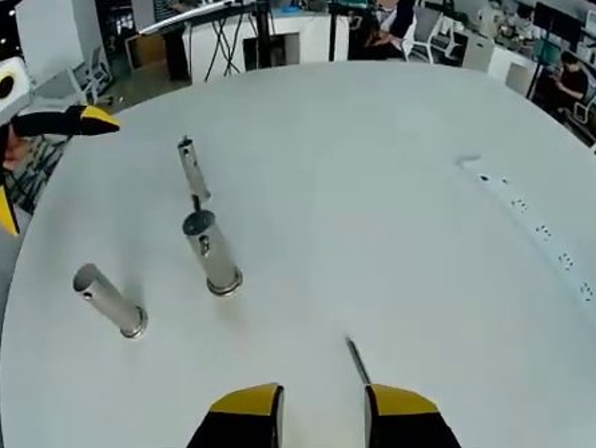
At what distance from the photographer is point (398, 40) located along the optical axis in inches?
73.97

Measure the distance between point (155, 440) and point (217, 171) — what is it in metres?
0.251

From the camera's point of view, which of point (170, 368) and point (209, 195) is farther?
point (209, 195)

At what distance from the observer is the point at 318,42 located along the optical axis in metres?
1.700

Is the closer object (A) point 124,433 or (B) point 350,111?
(A) point 124,433

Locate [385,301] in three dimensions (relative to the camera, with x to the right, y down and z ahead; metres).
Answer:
(0.060, 0.052, 0.181)

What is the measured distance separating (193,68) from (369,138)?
195.0 cm

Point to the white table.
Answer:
[400,175]

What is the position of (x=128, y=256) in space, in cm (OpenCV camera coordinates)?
(-14.9, 2.4, 21.6)

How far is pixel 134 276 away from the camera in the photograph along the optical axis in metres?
0.201

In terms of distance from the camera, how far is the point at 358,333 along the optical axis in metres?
0.167

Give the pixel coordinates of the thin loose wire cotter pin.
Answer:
[357, 357]

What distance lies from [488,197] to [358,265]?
18.2 centimetres

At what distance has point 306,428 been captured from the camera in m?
0.127

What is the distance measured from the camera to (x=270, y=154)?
306 millimetres

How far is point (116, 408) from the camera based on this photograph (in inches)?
5.06

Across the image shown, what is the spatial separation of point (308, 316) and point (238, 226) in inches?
3.86

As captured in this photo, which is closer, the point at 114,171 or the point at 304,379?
the point at 304,379

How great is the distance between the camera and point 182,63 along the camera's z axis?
3039mm
